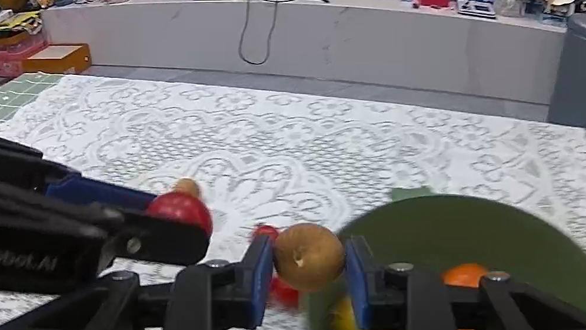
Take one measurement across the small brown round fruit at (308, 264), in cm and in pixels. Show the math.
True size ≈ 2.3 cm
Edges: (308, 223), (308, 291)
Size in pixels = 291 − 223 = 68 px
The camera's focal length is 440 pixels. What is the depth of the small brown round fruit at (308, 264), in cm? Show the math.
Distance from the camera = focal length × true size ÷ size in pixels = 440 × 2.3 ÷ 68 = 14.9 cm
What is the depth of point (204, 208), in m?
0.190
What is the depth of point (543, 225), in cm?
28.1
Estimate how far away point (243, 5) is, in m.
1.669
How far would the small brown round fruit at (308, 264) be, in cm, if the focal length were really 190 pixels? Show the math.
Distance from the camera = focal length × true size ÷ size in pixels = 190 × 2.3 ÷ 68 = 6.4 cm
